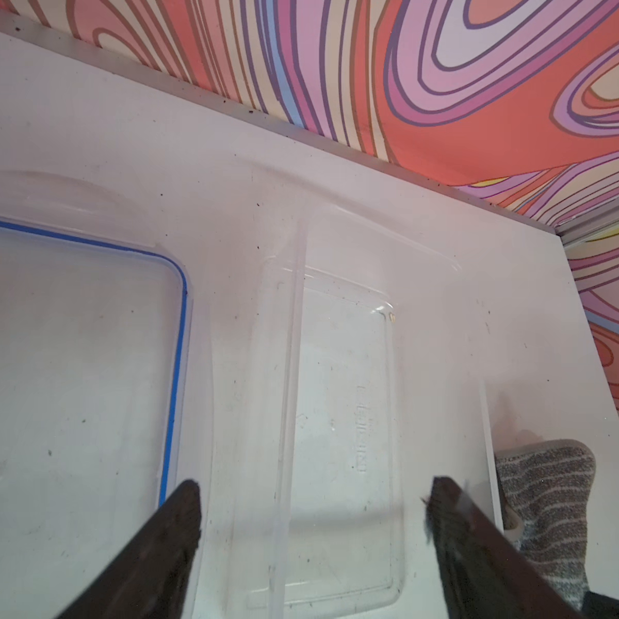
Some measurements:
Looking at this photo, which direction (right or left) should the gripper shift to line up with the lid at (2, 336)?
Left.
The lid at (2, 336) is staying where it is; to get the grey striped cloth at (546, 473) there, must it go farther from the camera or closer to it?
Closer.
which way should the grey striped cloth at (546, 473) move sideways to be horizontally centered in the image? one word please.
Left.
